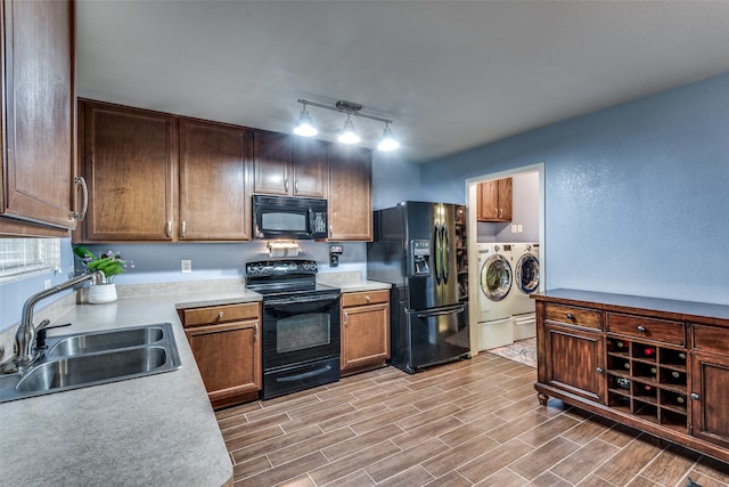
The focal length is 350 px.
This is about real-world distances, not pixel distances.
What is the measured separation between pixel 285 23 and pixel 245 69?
20.9 inches

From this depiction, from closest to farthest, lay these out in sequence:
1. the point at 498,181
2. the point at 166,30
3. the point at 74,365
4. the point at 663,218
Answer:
the point at 74,365 → the point at 166,30 → the point at 663,218 → the point at 498,181

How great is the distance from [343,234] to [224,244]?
115cm

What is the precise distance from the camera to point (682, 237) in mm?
2354

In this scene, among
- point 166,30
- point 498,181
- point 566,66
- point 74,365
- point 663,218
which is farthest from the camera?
point 498,181

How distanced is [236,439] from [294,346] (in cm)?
85

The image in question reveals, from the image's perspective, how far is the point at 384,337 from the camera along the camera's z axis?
11.7 ft

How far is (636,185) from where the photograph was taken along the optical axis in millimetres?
2576

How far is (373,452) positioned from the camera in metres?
2.16

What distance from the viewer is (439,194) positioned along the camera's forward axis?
171 inches

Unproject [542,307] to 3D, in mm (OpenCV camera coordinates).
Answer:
(1383, 495, 2707)

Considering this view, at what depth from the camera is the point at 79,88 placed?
2289 mm

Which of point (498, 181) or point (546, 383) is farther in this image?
point (498, 181)

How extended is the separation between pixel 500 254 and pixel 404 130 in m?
2.05

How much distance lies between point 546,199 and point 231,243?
2.93m

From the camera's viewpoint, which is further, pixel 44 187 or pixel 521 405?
pixel 521 405

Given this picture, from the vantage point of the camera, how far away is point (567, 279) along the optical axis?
301 cm

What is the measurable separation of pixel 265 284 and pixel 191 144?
1.37 metres

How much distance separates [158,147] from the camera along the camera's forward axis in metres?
2.73

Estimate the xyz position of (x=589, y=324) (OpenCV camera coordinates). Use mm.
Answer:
(1573, 566, 2439)

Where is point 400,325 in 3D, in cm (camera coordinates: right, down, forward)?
(37, 83, 355)

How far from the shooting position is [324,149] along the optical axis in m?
3.49

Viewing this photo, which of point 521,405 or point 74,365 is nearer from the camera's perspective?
point 74,365
